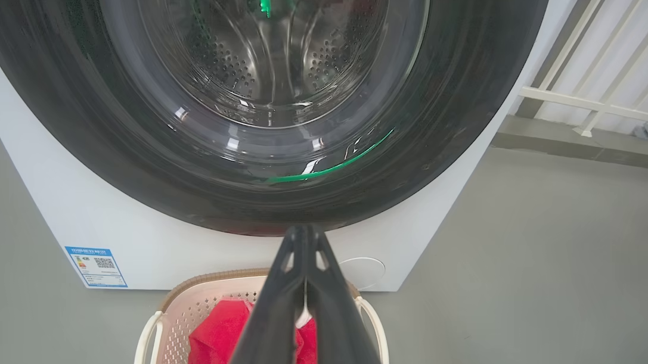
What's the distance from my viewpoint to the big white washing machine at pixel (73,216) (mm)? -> 391
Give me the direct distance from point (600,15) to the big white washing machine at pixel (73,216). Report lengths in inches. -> 72.8
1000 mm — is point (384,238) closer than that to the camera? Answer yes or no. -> yes
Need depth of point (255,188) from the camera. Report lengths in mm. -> 364
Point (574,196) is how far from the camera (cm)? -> 109.3
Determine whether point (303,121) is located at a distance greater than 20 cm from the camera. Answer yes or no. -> yes
